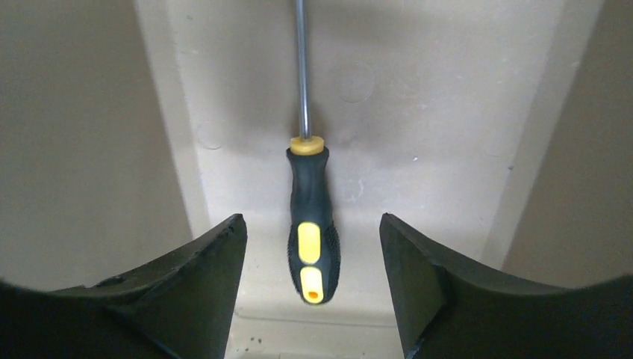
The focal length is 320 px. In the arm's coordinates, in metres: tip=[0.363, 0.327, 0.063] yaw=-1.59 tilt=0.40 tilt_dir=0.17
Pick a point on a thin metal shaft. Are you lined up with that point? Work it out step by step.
Thin metal shaft: at (301, 37)
Spot straight below the gripper: (316, 203)
Gap right in the picture ≈ -0.007 m
Gap up in the picture ≈ 0.076 m
Picture right, in the arm's axes = (cos(yaw), sin(yaw)) = (cos(-1.59), sin(-1.59)) = (-0.019, -1.000)
Picture up, in the arm's axes = (-sin(yaw), cos(yaw)) = (1.000, -0.019)
Move = gap right * picture right + gap up * picture up = -0.007 * (-0.019, -1.000) + 0.076 * (1.000, -0.019) = (0.076, 0.006) m
New position = tip + move = (0.363, 0.327) + (0.076, 0.006) = (0.439, 0.333) m
Distance to move = sqrt(0.076^2 + 0.006^2) = 0.076 m
Lined up (within 0.02 m)? 0.076 >= 0.02, so no
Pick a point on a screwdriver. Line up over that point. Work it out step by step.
Screwdriver: at (313, 242)
Spot straight below the gripper: (316, 203)
Gap right in the picture ≈ -0.002 m
Gap up in the picture ≈ -0.021 m
Picture right, in the arm's axes = (cos(yaw), sin(yaw)) = (cos(-1.59), sin(-1.59)) = (-0.019, -1.000)
Picture up, in the arm's axes = (-sin(yaw), cos(yaw)) = (1.000, -0.019)
Move = gap right * picture right + gap up * picture up = -0.002 * (-0.019, -1.000) + (-0.021) * (1.000, -0.019) = (-0.021, 0.002) m
New position = tip + move = (0.363, 0.327) + (-0.021, 0.002) = (0.342, 0.329) m
Distance to move = sqrt((-0.021)^2 + 0.002^2) = 0.021 m
Lined up already (within 0.02 m)? 0.021 >= 0.02, so no
